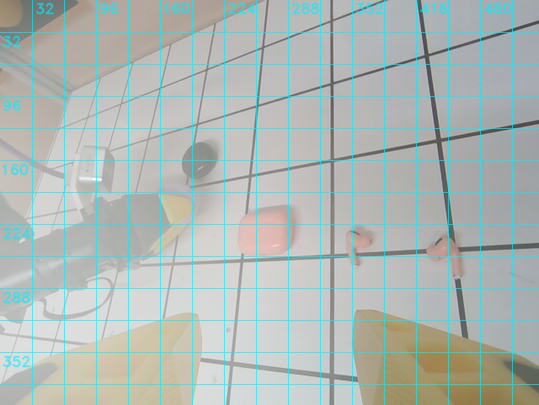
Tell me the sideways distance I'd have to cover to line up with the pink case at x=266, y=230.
Left by 0.6 cm
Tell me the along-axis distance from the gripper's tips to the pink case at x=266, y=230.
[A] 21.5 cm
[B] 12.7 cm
A
